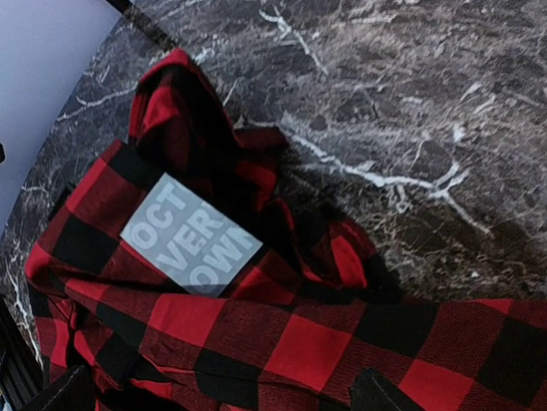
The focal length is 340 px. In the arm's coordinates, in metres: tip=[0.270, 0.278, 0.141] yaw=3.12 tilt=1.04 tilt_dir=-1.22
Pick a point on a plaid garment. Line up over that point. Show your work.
Plaid garment: at (246, 370)
Spot straight below the gripper: (319, 381)
Gap right in the image ≈ -0.037 m
Gap up in the image ≈ 0.009 m
Image right, in the arm's axes = (cos(yaw), sin(yaw)) = (cos(3.12), sin(3.12)) = (-1.000, 0.022)
Image up, in the arm's axes = (-sin(yaw), cos(yaw)) = (-0.022, -1.000)
Move = gap right × image right + gap up × image up = -0.037 × (-1.000, 0.022) + 0.009 × (-0.022, -1.000) = (0.037, -0.010) m
Goal = tip + move = (0.270, 0.278) + (0.037, -0.010) = (0.307, 0.268) m
Length of the move = √(0.037² + (-0.010)²) = 0.038 m
Already lined up (within 0.02 m)? 0.038 ≥ 0.02, so no
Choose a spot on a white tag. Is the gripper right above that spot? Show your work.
White tag: at (175, 230)
Spot straight below the gripper: (319, 381)
Gap right in the image ≈ -0.061 m
Gap up in the image ≈ 0.087 m
Image right, in the arm's axes = (cos(yaw), sin(yaw)) = (cos(3.12), sin(3.12)) = (-1.000, 0.022)
Image up, in the arm's axes = (-sin(yaw), cos(yaw)) = (-0.022, -1.000)
Move = gap right × image right + gap up × image up = -0.061 × (-1.000, 0.022) + 0.087 × (-0.022, -1.000) = (0.059, -0.088) m
Goal = tip + move = (0.270, 0.278) + (0.059, -0.088) = (0.329, 0.190) m
Length of the move = √(0.059² + (-0.088)²) = 0.106 m
Lined up (within 0.02 m)? 0.106 ≥ 0.02, so no
